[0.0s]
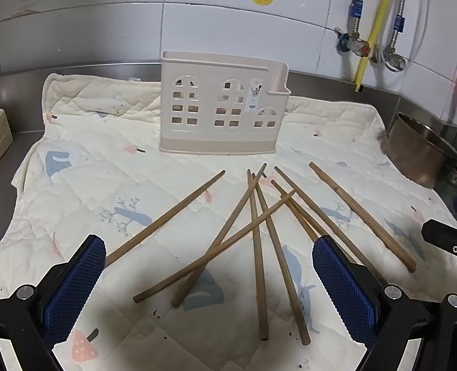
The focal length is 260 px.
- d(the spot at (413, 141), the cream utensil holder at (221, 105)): 15 inches
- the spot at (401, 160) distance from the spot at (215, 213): 16 inches
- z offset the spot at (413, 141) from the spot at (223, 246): 6 inches
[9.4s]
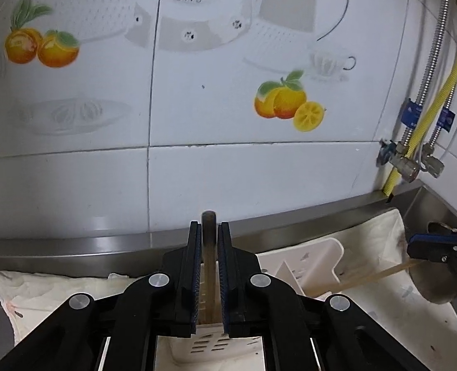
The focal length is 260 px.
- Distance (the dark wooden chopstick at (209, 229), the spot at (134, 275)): 7 inches
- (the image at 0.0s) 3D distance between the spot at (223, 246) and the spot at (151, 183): 5 inches
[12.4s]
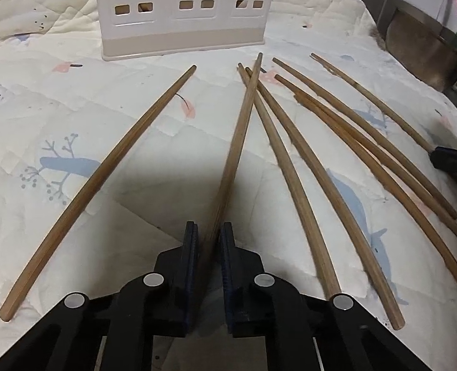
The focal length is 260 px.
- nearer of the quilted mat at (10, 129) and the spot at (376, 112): the quilted mat at (10, 129)
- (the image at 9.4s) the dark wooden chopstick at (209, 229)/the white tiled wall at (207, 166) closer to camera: the dark wooden chopstick
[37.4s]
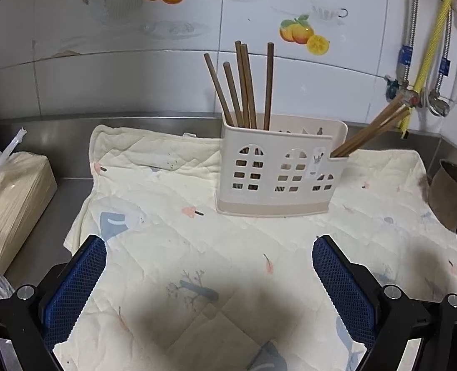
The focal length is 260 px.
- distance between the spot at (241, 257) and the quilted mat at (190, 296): 3 inches
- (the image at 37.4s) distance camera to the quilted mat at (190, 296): 11 inches
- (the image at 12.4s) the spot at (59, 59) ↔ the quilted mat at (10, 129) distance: 4 inches
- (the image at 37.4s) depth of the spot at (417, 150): 21 inches
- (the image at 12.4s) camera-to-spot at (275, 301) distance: 3 inches
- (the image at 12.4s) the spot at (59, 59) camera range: 8 inches
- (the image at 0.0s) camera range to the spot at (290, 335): 7 inches
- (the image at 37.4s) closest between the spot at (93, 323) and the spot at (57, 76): the spot at (93, 323)
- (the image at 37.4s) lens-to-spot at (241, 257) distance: 13 inches
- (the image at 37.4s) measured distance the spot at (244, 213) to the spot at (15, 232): 13 inches
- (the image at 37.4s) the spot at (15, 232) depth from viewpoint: 10 inches
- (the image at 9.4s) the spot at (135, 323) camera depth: 2 inches
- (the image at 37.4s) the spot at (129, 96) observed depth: 15 inches
